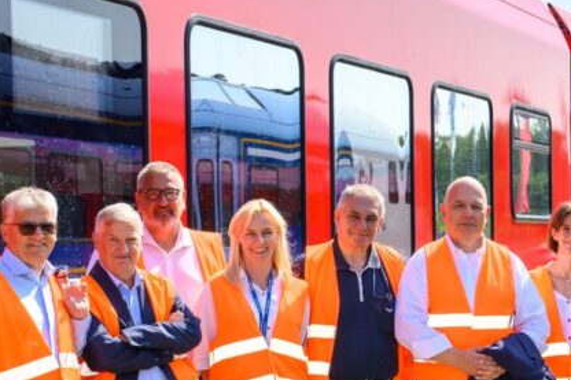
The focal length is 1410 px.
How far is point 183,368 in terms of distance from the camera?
5.17m

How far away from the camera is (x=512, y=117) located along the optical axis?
33.0 ft

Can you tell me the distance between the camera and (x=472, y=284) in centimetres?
553

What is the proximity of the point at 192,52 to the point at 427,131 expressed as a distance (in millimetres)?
2638

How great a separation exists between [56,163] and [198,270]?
0.69m

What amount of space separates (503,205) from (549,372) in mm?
4354

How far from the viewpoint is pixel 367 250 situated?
557 centimetres

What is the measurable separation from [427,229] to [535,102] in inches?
93.4

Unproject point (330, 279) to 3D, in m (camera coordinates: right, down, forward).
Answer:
(0.17, 0.35, 5.48)

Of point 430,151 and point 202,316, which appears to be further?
point 430,151

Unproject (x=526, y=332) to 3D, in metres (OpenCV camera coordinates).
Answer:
(0.95, 0.56, 5.51)

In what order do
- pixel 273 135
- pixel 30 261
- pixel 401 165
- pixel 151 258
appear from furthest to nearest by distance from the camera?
1. pixel 401 165
2. pixel 273 135
3. pixel 151 258
4. pixel 30 261

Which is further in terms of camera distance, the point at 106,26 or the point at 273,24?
the point at 273,24

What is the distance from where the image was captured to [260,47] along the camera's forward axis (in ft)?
23.0

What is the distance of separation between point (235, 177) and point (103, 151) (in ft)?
3.38

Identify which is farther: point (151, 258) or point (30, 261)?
point (151, 258)

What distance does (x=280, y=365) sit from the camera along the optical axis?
5276 millimetres

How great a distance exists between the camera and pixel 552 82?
11.0 meters

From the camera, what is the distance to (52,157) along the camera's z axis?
5.58 meters

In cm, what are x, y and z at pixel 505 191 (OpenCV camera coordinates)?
(153, 1, 974)

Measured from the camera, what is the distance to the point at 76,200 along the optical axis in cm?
572

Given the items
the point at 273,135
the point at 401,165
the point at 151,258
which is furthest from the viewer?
the point at 401,165

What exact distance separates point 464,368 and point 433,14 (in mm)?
4064
